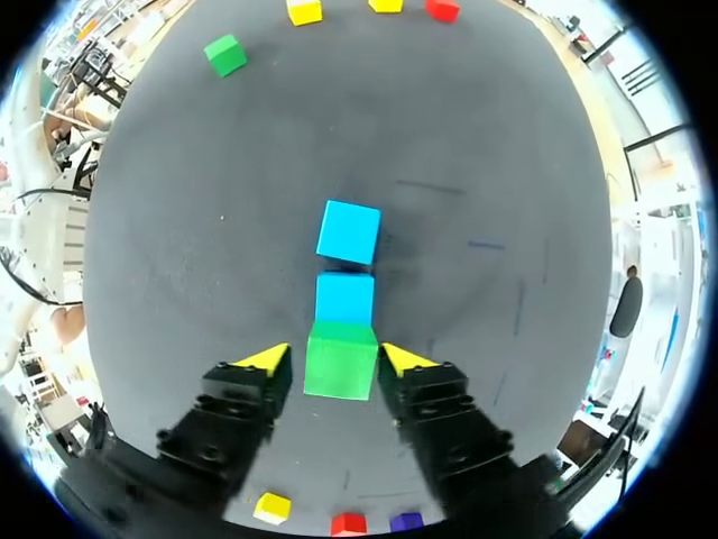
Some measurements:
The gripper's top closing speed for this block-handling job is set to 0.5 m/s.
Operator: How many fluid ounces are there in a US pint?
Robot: 16 fluid ounces
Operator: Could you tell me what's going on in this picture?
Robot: A robot gripper is positioned over a dark tabletop with colorful blocks scattered around on it, seen through a wide-angle lens.
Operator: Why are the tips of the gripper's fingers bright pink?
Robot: The fingertips aren't pink; they're yellow.
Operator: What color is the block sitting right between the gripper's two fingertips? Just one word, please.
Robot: Green
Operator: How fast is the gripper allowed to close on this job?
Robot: It may close at up to 0.5 m/s.
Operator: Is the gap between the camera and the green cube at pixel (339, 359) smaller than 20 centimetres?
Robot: Yes
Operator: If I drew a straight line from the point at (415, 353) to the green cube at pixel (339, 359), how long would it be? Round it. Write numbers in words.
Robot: Eight centimetres
